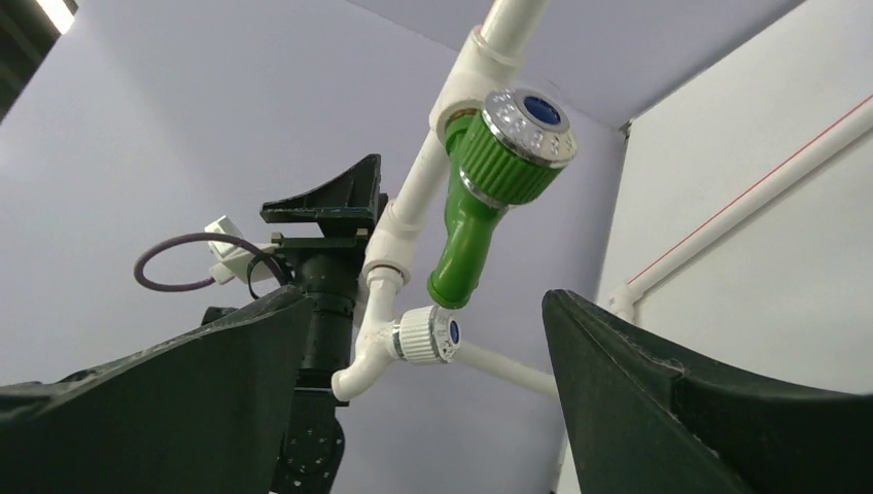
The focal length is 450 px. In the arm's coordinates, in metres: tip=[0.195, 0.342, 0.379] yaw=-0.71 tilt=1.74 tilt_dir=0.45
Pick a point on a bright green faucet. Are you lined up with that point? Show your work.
Bright green faucet: pixel (511, 143)
Spot straight below the gripper: right of the image
Error right in the image ≈ 0.056 m (as if seen from straight overhead; perspective puts the point's pixel left of the landing spot)
Error up in the image ≈ 0.021 m
Image right, in the arm's axes = (cos(yaw), sin(yaw)) = (cos(-0.71), sin(-0.71)) = (0.758, -0.652)
Image up, in the arm's axes = (-sin(yaw), cos(yaw)) = (0.652, 0.758)
Move = error right × image right + error up × image up = 0.056 × (0.758, -0.652) + 0.021 × (0.652, 0.758) = (0.056, -0.021) m
Target = tip + move = (0.195, 0.342) + (0.056, -0.021) = (0.251, 0.321) m
Length of the move = √(0.056² + (-0.021)²) = 0.060 m
Lined up (within 0.02 m)? 0.060 ≥ 0.02, so no
